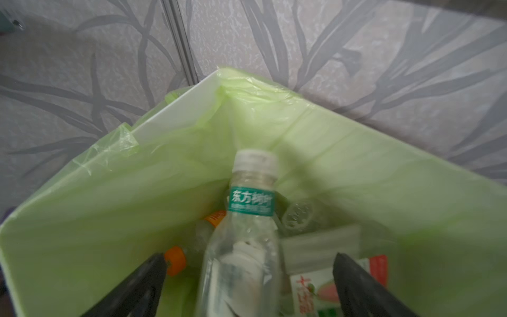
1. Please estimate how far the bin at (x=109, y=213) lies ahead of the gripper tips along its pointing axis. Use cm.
Approximately 6.2 cm
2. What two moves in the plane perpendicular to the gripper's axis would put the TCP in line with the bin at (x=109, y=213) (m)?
Left by 0.120 m / down by 0.023 m
